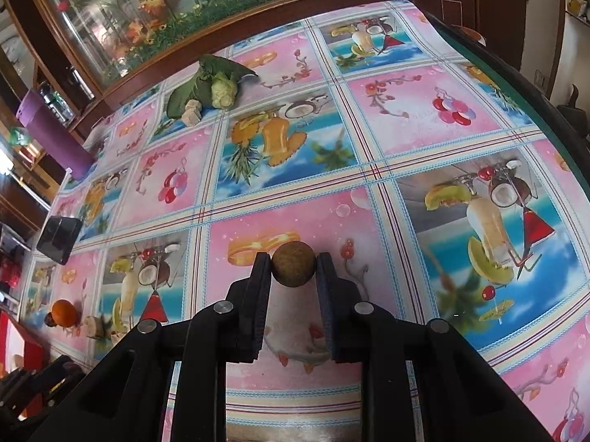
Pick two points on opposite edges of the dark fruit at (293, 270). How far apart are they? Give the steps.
Actual size ≈ 2.2 cm
Edges: (293, 241), (293, 287)
Size in pixels = 287 - 241 = 46 px
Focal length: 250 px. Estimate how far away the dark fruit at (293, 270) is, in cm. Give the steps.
Distance from the camera = focal length × actual size / size in pixels = 250 × 2.2 / 46 = 12.0 cm
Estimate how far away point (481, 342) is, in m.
0.091
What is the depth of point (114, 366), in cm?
4.6
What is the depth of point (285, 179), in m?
0.203
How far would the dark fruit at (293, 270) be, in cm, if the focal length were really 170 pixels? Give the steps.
Distance from the camera = focal length × actual size / size in pixels = 170 × 2.2 / 46 = 8.1 cm
